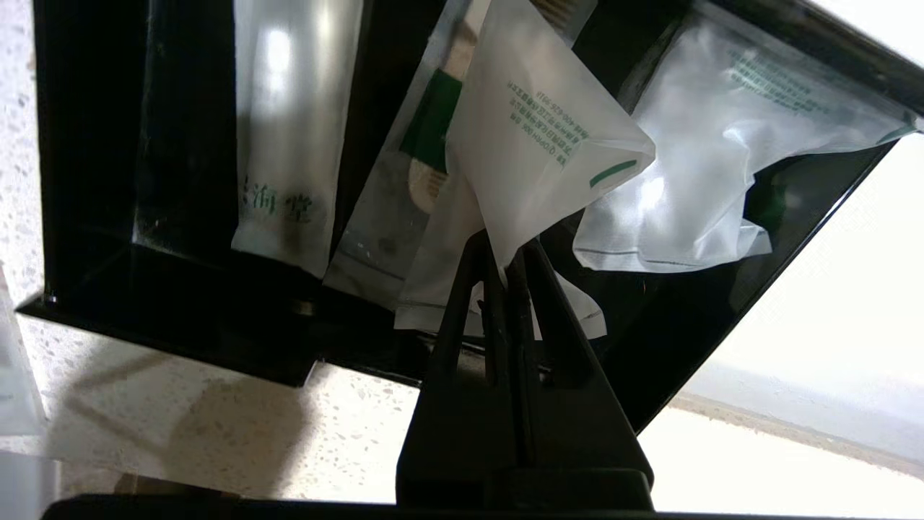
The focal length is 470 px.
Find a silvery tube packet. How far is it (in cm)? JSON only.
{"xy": [288, 137], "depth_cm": 13.8}
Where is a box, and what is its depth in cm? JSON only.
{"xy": [93, 181], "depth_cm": 13.6}
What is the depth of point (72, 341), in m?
0.197
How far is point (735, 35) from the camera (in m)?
0.120
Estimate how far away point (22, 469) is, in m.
0.538
